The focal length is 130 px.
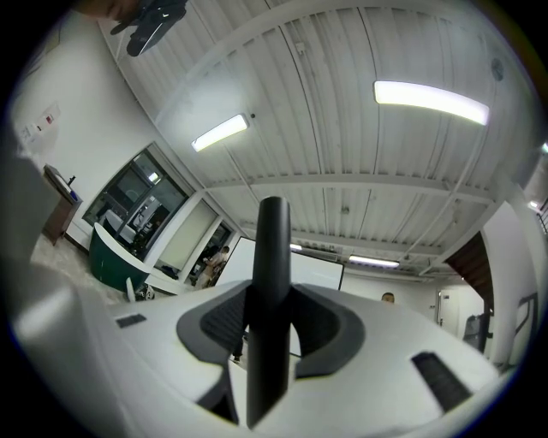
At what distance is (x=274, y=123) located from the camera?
1483 mm

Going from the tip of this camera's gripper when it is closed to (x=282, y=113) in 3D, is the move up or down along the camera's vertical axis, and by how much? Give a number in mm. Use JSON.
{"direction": "up", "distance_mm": 1325}

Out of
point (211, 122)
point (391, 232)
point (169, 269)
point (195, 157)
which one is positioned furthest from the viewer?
point (169, 269)

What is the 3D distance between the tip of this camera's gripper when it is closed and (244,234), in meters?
4.845

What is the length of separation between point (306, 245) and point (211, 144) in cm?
360.0

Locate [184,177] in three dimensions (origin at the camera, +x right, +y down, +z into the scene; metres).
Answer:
(-2.205, -0.983, 2.808)

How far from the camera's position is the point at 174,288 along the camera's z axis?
257.1 cm

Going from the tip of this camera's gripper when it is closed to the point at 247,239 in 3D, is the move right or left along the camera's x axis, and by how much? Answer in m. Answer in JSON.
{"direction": "left", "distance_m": 0.298}

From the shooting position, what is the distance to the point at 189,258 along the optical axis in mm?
3156

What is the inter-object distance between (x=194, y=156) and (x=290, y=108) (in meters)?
2.356

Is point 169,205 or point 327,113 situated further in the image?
point 169,205

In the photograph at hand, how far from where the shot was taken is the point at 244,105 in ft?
4.442

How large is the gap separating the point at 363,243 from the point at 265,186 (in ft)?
8.305

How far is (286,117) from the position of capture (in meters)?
1.367

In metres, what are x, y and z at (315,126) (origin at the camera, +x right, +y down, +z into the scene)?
(0.512, -1.073, 1.303)

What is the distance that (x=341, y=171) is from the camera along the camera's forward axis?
5.414 ft

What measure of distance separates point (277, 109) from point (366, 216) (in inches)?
88.72

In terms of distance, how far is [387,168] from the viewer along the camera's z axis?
128.8cm

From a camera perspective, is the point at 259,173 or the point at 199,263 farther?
the point at 199,263

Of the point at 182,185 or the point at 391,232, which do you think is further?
the point at 182,185

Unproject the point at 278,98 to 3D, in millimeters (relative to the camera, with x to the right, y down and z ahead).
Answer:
(76, -1387, 1203)

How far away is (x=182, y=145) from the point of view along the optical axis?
220.2 cm

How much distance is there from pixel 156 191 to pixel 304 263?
3598 millimetres

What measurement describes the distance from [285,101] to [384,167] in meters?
1.488

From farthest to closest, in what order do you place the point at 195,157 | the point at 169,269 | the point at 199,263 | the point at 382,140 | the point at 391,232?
the point at 199,263, the point at 169,269, the point at 195,157, the point at 391,232, the point at 382,140

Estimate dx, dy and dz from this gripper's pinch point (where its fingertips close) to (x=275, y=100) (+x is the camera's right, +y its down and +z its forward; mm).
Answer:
(43, -1440, 1124)

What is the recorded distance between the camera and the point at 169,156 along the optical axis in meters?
2.354
